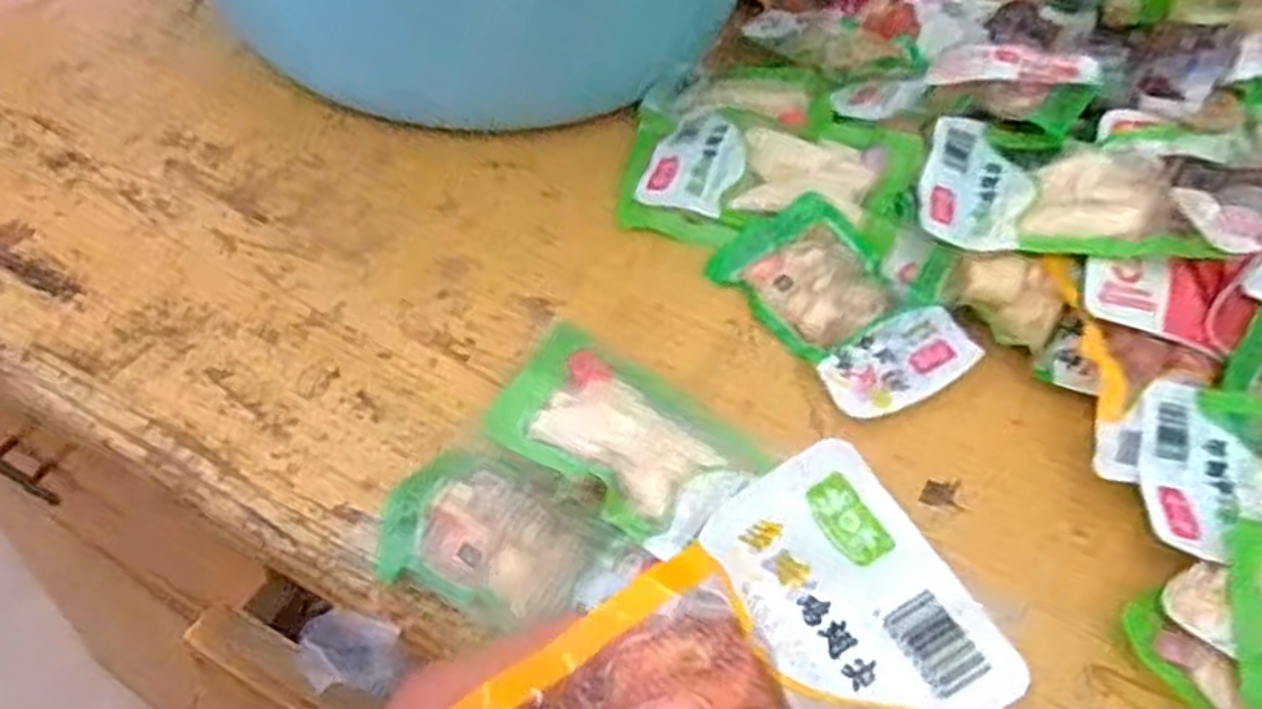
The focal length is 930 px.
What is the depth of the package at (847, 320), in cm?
46.9
